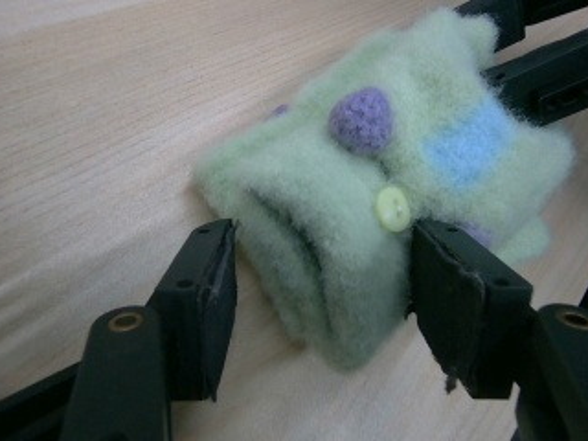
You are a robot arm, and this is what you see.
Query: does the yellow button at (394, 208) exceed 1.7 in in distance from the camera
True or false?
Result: true
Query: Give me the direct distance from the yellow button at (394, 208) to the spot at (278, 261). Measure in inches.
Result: About 1.3 in.
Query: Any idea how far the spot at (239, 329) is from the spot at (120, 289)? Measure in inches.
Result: 1.3 in
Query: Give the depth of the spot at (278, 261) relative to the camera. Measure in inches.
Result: I'd say 4.2 in.
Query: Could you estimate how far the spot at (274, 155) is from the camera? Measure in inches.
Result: Its depth is about 3.6 in.
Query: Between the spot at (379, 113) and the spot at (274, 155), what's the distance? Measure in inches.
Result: They're about 1.3 in apart.
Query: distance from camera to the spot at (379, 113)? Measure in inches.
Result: Roughly 4.2 in.
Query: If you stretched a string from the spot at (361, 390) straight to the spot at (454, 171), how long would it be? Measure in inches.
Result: The distance is about 2.7 in.
